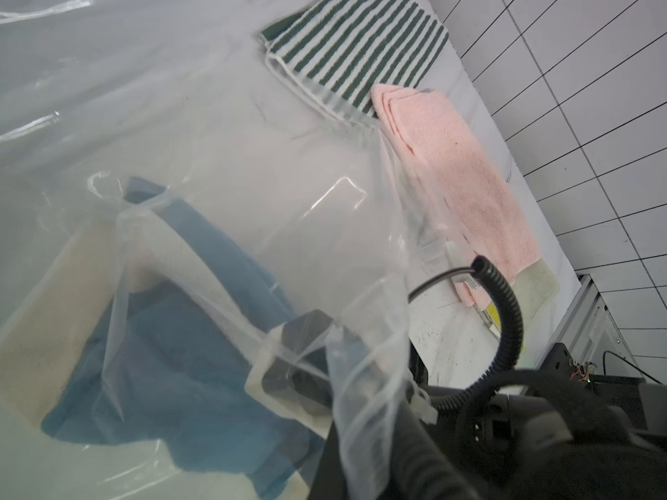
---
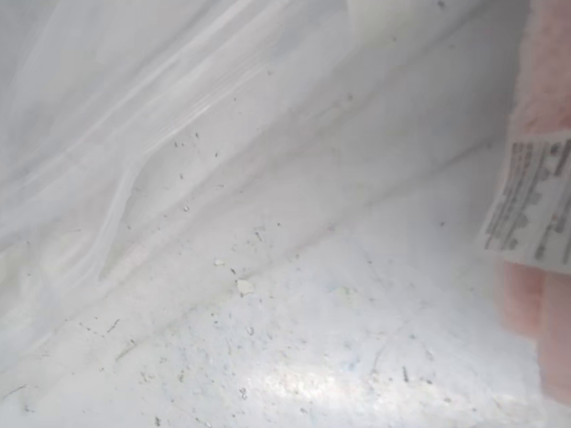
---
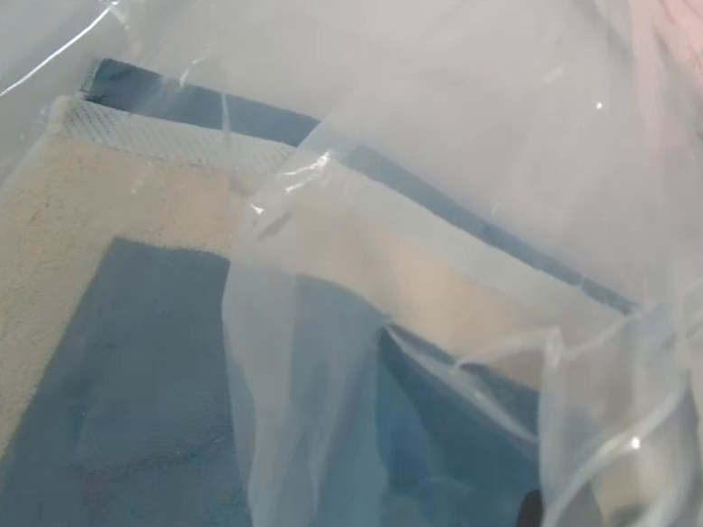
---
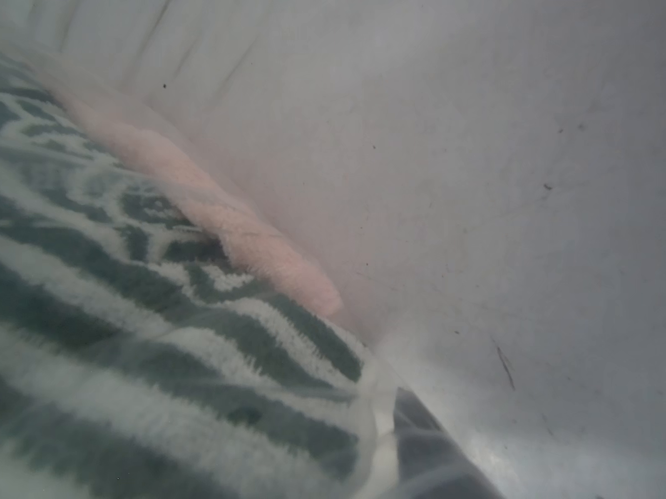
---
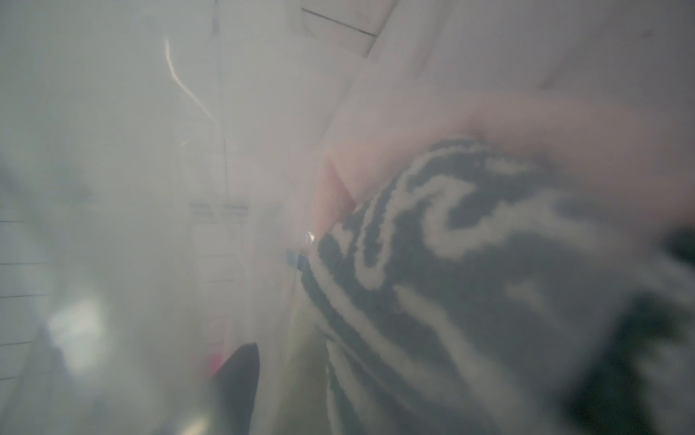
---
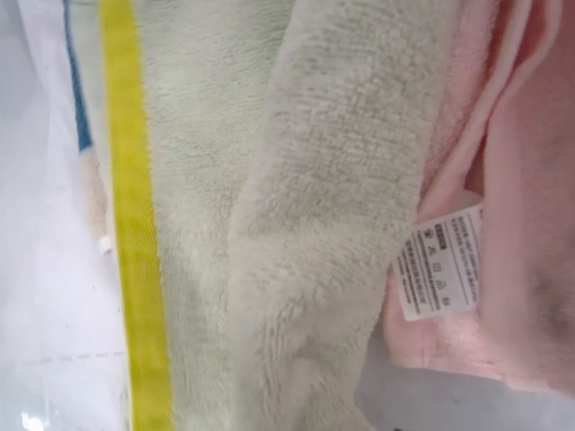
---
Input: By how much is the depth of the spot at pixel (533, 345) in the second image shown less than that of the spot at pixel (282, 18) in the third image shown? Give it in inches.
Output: 6.8 inches
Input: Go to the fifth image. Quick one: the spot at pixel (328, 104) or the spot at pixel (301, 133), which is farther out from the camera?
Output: The spot at pixel (301, 133)
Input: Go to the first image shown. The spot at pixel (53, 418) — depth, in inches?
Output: About 7.9 inches
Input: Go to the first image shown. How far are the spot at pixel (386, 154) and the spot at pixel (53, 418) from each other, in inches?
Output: About 15.7 inches
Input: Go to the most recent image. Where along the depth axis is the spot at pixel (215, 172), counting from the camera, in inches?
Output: About 6.1 inches
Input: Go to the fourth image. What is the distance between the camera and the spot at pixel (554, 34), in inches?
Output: About 3.6 inches
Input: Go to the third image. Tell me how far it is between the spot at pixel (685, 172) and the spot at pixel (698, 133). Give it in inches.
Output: About 1.1 inches
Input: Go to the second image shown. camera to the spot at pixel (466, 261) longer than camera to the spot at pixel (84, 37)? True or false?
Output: False
